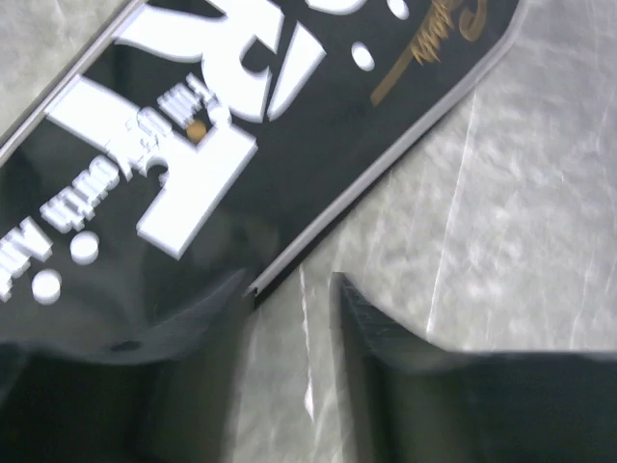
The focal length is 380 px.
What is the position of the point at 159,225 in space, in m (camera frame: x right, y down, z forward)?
(-0.080, -0.005, 0.205)

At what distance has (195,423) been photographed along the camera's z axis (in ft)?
0.248

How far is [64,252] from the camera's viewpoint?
0.187m

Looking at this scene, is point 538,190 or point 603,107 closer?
point 538,190

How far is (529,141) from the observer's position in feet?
1.320

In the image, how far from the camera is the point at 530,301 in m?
0.391

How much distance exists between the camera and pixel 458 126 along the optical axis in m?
0.356

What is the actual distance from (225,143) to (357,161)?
9.4cm

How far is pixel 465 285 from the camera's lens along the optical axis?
0.350 metres

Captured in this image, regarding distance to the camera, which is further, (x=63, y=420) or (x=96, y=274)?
(x=96, y=274)

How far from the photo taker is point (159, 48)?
22.1 cm

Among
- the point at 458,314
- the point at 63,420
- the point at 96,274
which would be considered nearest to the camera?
the point at 63,420

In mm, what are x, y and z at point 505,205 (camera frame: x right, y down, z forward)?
(201, -28, 380)

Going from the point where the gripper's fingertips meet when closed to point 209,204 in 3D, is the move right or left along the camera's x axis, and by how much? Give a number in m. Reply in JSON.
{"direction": "left", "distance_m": 0.050}

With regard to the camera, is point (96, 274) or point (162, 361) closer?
point (162, 361)

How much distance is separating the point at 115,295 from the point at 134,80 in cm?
12.2

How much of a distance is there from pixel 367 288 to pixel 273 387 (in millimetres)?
104

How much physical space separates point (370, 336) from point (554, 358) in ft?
0.170

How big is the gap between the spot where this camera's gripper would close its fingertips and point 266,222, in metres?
0.090

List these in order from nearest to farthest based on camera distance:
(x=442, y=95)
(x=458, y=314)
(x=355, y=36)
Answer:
(x=355, y=36) → (x=442, y=95) → (x=458, y=314)

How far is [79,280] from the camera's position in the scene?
0.613 feet

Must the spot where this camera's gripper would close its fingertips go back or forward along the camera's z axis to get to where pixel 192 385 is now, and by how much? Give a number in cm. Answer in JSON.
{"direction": "back", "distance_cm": 7.6}

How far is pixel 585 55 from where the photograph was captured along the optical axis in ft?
1.499

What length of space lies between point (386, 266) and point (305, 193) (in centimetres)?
10.7

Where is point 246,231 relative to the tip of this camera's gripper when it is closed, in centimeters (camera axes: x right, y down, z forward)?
(-3.0, -1.9, 7.7)

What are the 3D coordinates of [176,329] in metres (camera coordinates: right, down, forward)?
(-0.030, 0.022, 0.087)

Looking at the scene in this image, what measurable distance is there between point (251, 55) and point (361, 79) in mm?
83
